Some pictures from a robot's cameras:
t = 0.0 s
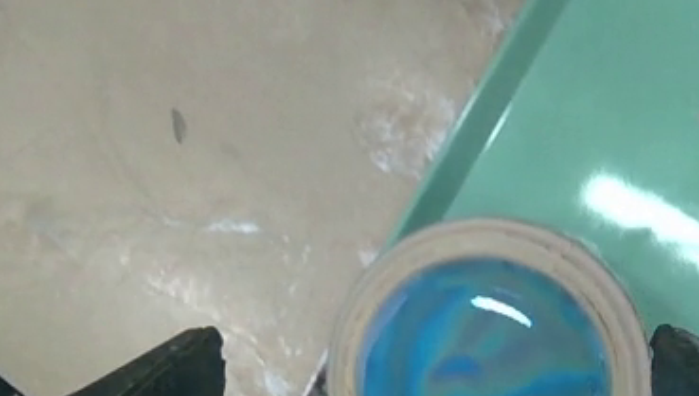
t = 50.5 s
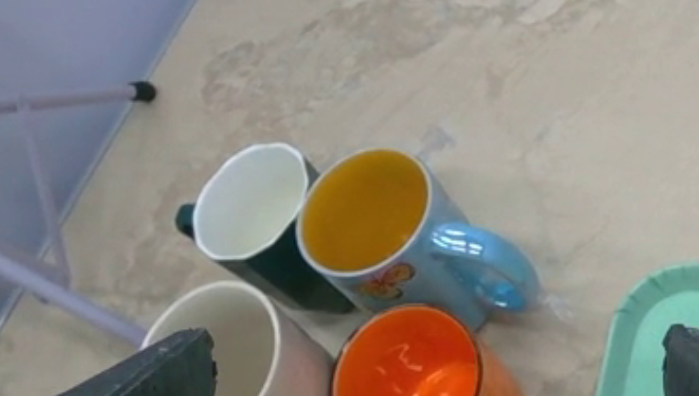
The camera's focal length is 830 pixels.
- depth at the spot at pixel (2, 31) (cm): 79.5
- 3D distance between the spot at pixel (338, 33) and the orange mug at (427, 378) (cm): 35.8
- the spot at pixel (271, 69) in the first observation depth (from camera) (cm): 35.2
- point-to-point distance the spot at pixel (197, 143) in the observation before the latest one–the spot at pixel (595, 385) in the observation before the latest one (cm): 21.9
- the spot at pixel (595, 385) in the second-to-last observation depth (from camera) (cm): 19.2
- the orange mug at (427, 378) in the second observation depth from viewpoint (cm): 49.5
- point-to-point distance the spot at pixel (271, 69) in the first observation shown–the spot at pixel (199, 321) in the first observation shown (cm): 11.0
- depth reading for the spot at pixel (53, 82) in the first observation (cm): 38.4
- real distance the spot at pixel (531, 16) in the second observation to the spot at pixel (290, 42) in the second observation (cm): 23.1
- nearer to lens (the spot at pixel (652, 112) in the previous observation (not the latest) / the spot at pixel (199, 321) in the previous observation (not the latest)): spot at pixel (652, 112) in the previous observation (not the latest)
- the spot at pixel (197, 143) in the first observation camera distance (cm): 36.0
